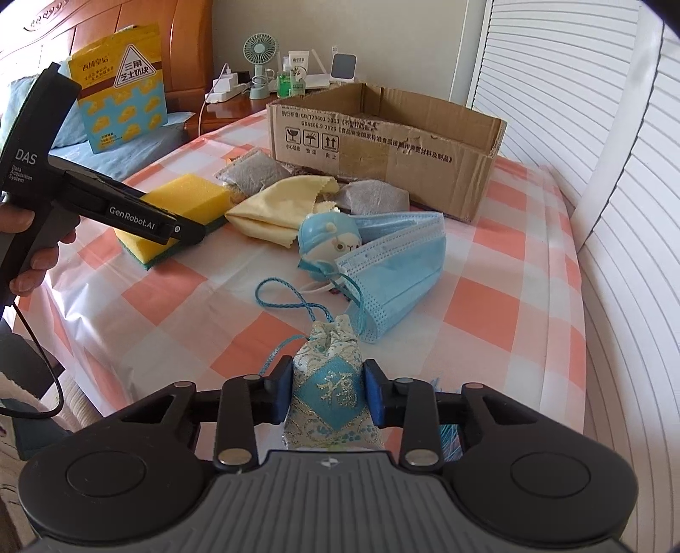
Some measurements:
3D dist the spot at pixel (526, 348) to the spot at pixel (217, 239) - 0.26 metres
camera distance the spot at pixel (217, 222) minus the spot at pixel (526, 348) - 0.07 metres
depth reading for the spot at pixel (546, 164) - 0.46 metres
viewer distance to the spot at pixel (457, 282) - 0.24 metres
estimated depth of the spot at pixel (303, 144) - 0.32 metres
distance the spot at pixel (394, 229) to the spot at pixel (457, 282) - 0.07 metres
